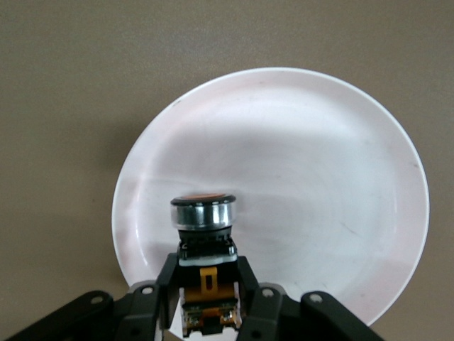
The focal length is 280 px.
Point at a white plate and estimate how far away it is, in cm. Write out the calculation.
Pixel: (322, 170)
Endpoints: (125, 162), (428, 212)
Apparent span = sqrt((428 - 125)**2 + (212 - 162)**2) = 307 px
Physical span ~ 17.7 cm
Distance = focal length * physical span / apparent span = 280 * 17.7 / 307 = 16.1 cm
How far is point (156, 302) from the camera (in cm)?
11.1
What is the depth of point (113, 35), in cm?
15.4
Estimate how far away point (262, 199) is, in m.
0.174
